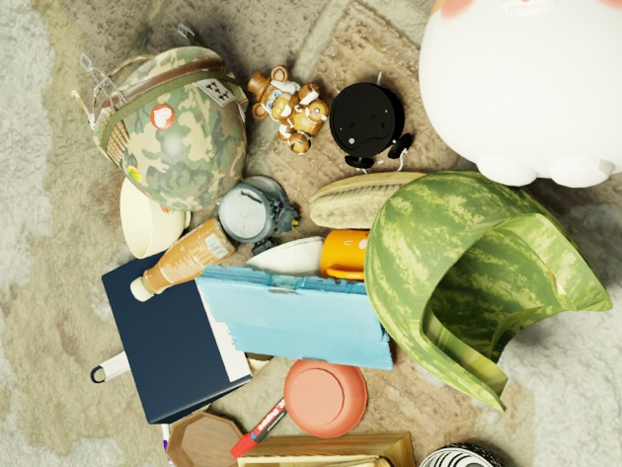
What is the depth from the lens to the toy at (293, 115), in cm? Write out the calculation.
Edge pixels: (254, 73), (319, 131)
Actual span across the line of sight ~ 11.0 cm
Apparent span = sqrt((319 - 254)**2 + (131 - 73)**2) = 87 px
Focal length ~ 910 px
Depth = focal length * actual span / apparent span = 910 * 11.0 / 87 = 115.1 cm
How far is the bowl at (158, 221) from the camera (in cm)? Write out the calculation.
Edge pixels: (134, 185), (135, 257)
Actual span across the line of sight ~ 10.2 cm
Apparent span = sqrt((135 - 134)**2 + (257 - 185)**2) = 72 px
Depth = focal length * actual span / apparent span = 910 * 10.2 / 72 = 128.9 cm
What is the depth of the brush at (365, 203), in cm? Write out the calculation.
Edge pixels: (322, 187), (424, 174)
Actual span across the line of sight ~ 12.6 cm
Apparent span = sqrt((424 - 322)**2 + (187 - 174)**2) = 103 px
Depth = focal length * actual span / apparent span = 910 * 12.6 / 103 = 111.3 cm
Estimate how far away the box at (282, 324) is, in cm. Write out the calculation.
Edge pixels: (206, 304), (384, 328)
Actual span across the line of sight ~ 22.8 cm
Apparent span = sqrt((384 - 206)**2 + (328 - 304)**2) = 180 px
Depth = focal length * actual span / apparent span = 910 * 22.8 / 180 = 115.3 cm
